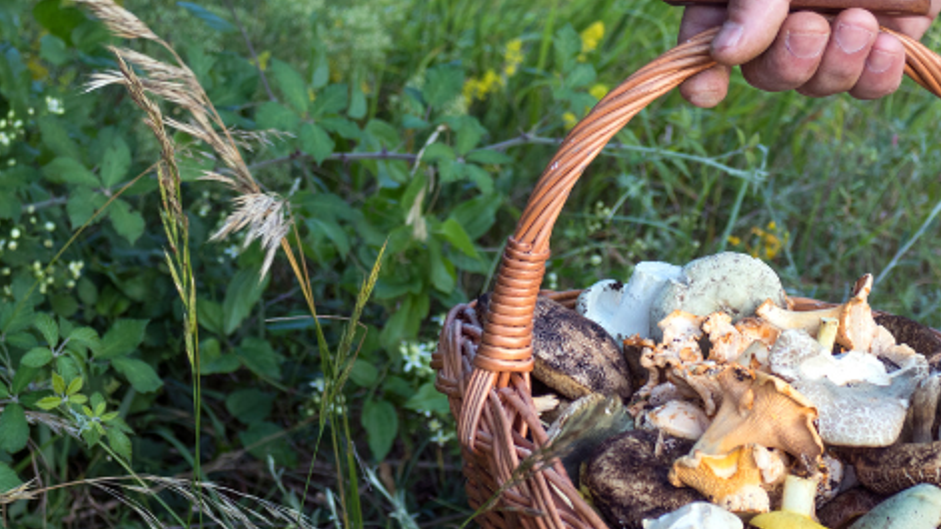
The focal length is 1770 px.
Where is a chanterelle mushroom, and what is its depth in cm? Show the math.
Position in the image: (756, 414)
Opposite edges: (686, 380), (824, 444)
Size in the image = sqrt((824 - 686)^2 + (444 - 380)^2) = 152 px
Physical size ≈ 6.2 cm
Distance = focal length * physical size / size in the image = 1770 * 6.2 / 152 = 72.2 cm
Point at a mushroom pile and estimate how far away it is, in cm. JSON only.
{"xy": [798, 456], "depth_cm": 72.6}
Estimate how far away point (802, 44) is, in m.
0.788
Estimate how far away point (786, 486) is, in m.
0.729
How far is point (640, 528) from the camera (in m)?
0.720
